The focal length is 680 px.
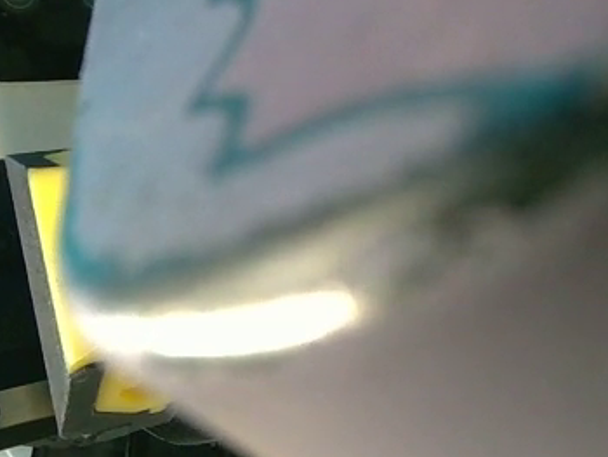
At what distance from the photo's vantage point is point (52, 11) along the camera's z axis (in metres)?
0.17

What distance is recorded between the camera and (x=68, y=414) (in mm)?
125

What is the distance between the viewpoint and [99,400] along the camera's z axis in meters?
0.12

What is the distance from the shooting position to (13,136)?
17.2 cm
